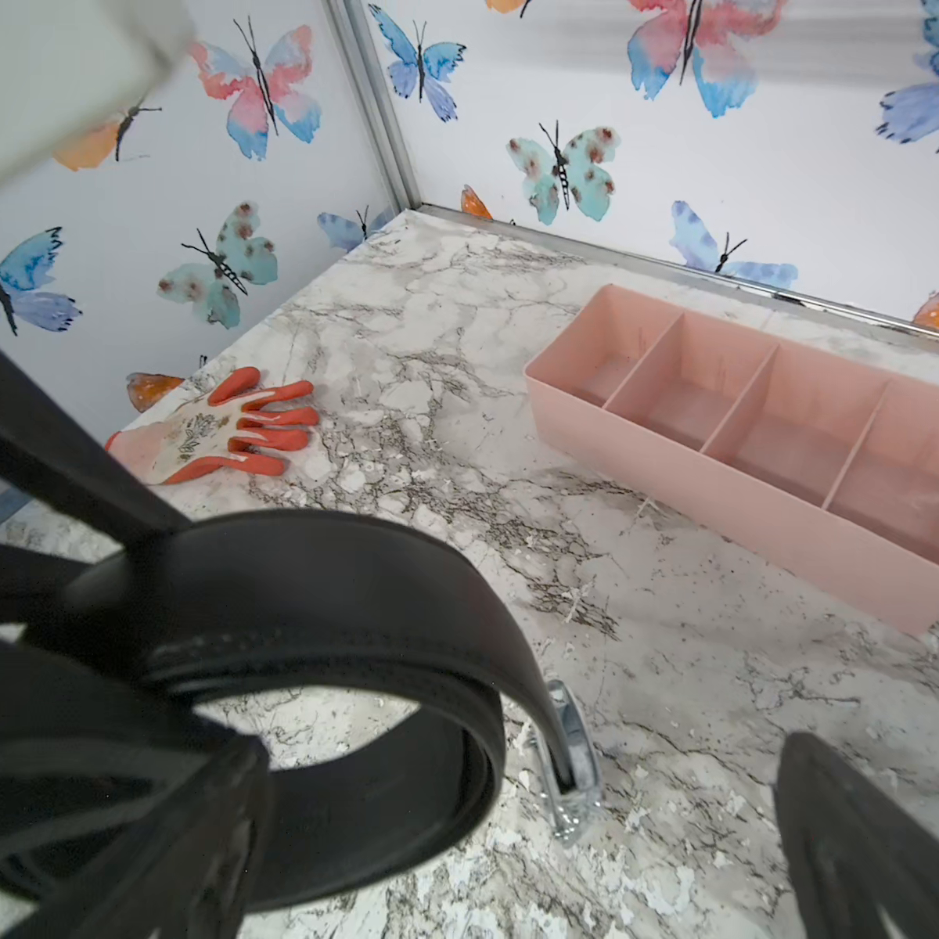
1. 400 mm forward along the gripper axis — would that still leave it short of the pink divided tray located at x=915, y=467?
no
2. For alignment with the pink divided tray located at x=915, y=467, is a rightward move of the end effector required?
yes
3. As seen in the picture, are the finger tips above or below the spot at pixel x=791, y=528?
below
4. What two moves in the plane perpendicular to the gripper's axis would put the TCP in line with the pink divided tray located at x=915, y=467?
right by 275 mm / down by 74 mm
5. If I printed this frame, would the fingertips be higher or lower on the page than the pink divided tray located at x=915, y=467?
lower
